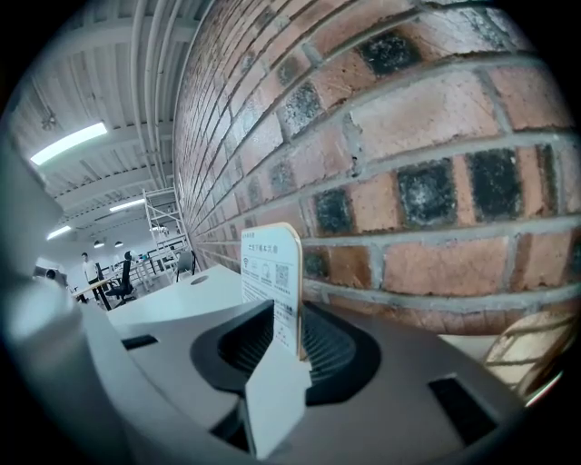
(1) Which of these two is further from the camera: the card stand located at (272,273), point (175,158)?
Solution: point (175,158)
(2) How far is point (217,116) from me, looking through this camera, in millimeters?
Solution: 259 millimeters
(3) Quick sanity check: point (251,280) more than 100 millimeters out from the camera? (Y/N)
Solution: Y
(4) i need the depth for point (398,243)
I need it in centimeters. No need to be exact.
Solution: 10 centimeters
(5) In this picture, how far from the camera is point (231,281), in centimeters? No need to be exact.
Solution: 32 centimeters
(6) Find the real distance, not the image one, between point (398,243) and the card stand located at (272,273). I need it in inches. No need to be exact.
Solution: 5 inches
